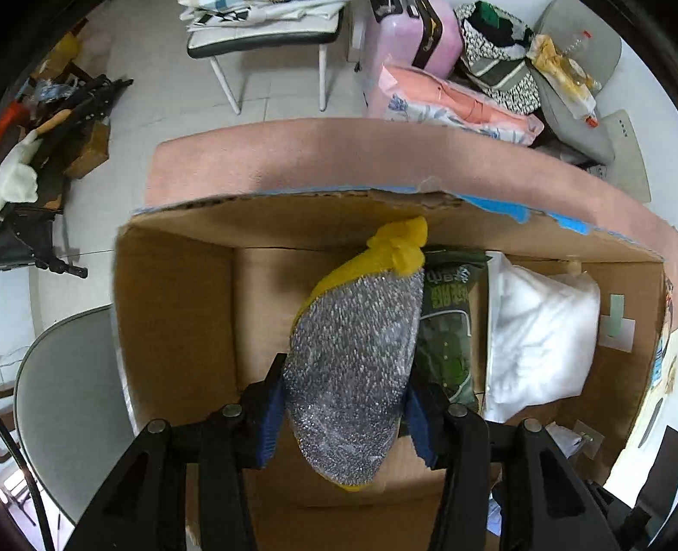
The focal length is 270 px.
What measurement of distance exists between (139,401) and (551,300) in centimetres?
22.6

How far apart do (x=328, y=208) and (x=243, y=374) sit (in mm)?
145

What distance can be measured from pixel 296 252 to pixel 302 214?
8.5 cm

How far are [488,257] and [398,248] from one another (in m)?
0.10

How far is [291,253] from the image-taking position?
0.560 ft

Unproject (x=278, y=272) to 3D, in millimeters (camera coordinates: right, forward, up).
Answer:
(-40, 171, 2)

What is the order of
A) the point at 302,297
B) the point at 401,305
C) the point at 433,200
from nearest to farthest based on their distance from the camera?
the point at 433,200
the point at 401,305
the point at 302,297

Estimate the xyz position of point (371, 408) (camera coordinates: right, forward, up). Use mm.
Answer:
(12, 91, -50)

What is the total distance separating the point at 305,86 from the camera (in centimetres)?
86.2

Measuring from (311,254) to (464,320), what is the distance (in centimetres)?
10.4

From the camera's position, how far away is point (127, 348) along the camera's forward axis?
71mm

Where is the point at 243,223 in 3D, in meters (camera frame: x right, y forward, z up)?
(-0.037, 0.096, 0.020)

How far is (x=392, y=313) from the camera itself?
0.09 metres

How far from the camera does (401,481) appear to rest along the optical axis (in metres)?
0.18

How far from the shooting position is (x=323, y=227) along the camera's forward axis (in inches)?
4.27

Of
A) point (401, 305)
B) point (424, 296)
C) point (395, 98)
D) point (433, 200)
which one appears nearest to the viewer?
point (433, 200)

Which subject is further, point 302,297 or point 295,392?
point 302,297

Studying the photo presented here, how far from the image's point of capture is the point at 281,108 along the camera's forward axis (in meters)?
0.86

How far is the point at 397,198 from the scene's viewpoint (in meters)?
0.07

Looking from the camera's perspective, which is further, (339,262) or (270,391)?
(339,262)

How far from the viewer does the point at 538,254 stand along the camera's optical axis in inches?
6.04

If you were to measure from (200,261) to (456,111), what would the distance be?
0.73 metres

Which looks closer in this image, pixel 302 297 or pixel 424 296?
pixel 424 296
